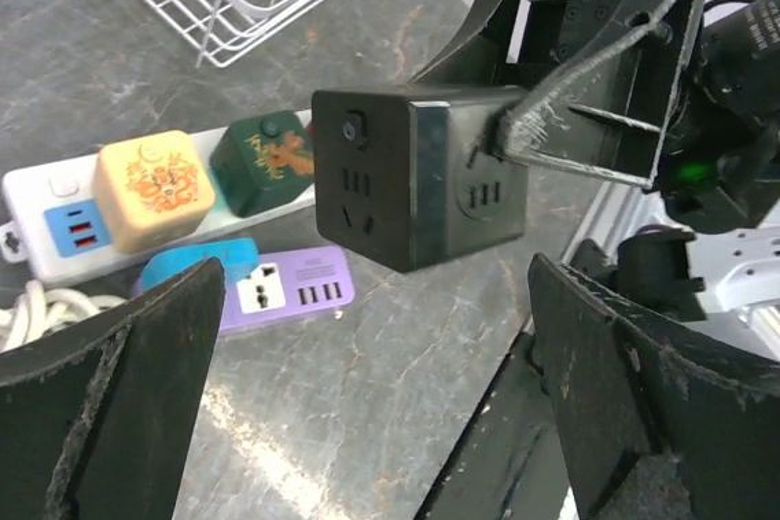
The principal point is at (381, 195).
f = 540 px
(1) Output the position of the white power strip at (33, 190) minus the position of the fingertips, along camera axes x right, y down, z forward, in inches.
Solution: (-8.6, -0.9, 7.5)
